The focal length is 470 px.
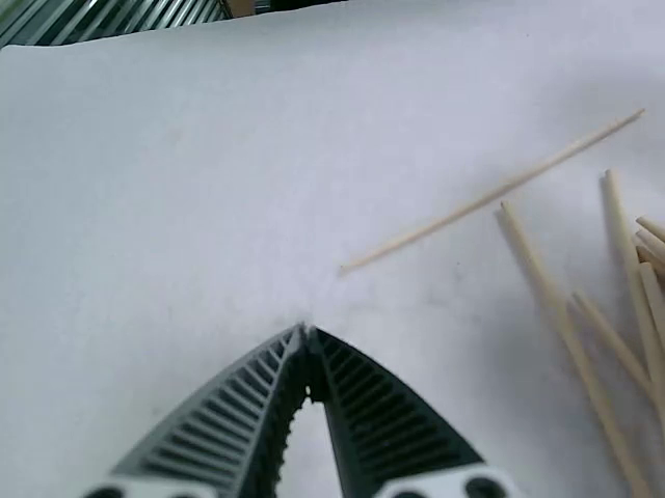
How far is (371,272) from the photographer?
0.232 meters

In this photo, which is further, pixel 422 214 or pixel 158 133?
pixel 158 133

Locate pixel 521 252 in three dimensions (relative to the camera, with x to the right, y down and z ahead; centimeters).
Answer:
(8.8, 0.1, 22.1)

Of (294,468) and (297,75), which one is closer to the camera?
(294,468)

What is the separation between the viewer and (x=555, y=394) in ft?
0.596

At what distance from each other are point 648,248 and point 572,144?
7.2cm

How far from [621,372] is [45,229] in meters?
0.327

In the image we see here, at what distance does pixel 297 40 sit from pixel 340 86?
0.077 meters

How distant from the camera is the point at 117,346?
0.239 meters

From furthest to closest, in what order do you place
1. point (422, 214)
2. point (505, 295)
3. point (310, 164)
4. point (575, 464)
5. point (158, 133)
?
point (158, 133) → point (310, 164) → point (422, 214) → point (505, 295) → point (575, 464)

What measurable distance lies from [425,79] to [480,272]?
0.154m

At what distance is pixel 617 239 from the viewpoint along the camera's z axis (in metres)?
0.214

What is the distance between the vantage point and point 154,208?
0.294 meters

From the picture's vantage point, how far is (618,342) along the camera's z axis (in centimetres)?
18.5

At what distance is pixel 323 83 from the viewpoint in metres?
0.332

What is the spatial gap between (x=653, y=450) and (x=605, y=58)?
229mm

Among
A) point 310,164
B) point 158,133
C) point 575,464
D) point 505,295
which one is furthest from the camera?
point 158,133

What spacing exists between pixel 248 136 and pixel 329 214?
0.096 meters

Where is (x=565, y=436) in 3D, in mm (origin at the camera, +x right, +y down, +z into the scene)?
(85, 68, 173)

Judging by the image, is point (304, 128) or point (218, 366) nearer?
point (218, 366)

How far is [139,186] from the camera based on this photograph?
0.309 metres

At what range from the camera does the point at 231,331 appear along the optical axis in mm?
230

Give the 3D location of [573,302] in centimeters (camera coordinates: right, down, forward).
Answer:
(10.2, 2.2, 20.1)
